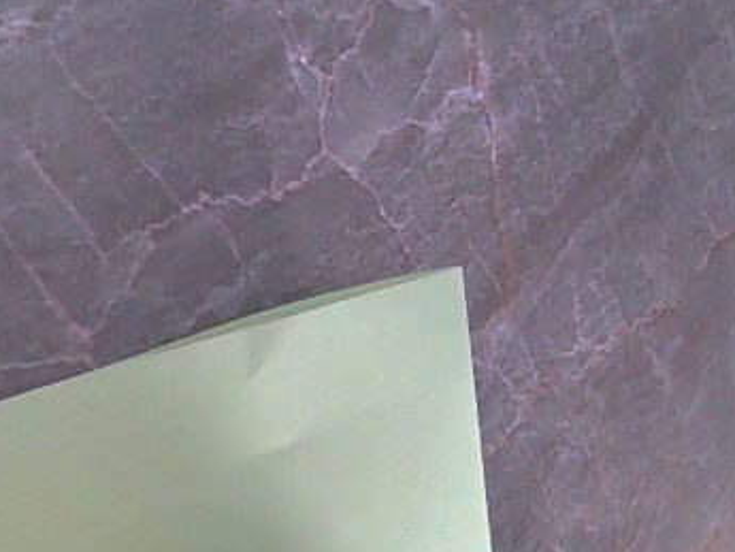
### Length of the straight line joining point column 175, row 218 and point column 165, row 397? Report lengths in mm. Format: JSON
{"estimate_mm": 20}

### How much more distant than point column 86, row 429 is point column 348, row 299? Report lengths in mm. Format: JSON
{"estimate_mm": 25}

### The flat paper near column 116, row 523 and point column 687, row 446: which is further from the camera? Format: JSON
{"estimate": "point column 687, row 446"}

